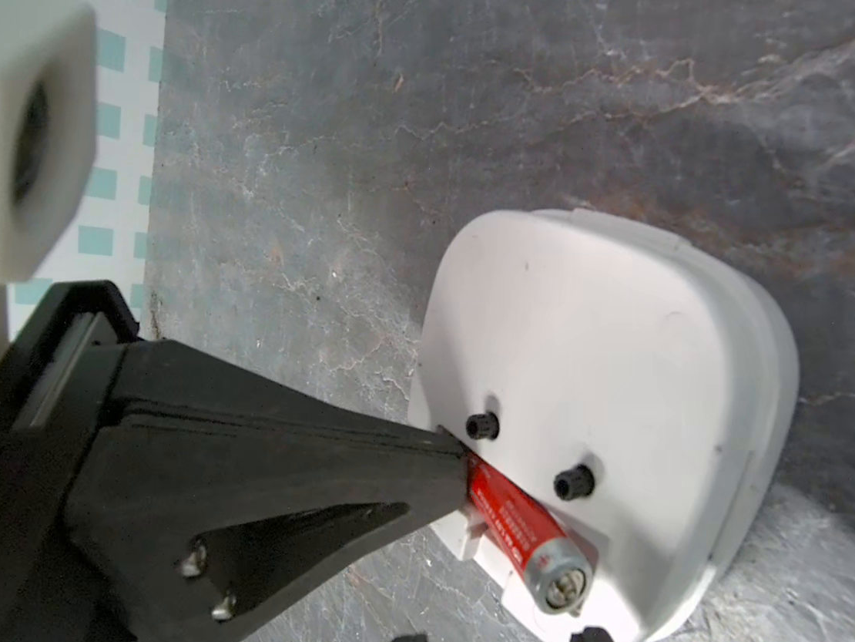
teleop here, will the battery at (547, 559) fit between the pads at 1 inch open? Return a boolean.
true
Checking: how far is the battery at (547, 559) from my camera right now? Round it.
roughly 4 inches
